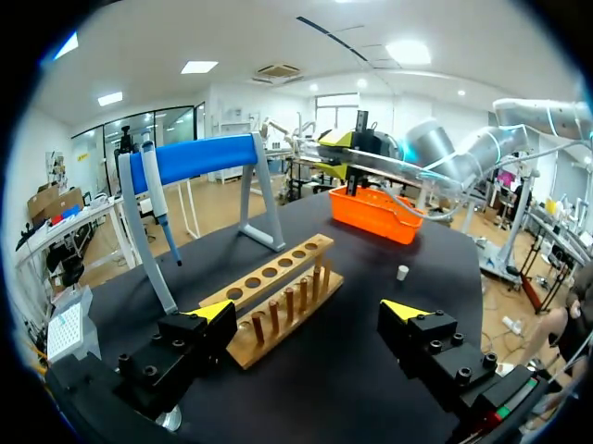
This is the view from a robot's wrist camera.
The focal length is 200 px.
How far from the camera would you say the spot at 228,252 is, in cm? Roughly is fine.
45 cm

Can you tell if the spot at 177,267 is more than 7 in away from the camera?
yes

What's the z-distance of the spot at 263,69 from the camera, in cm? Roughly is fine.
297 cm

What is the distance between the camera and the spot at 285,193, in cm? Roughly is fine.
309 cm

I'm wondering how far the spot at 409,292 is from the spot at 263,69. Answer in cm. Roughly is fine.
450 cm

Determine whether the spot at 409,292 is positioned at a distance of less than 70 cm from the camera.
yes

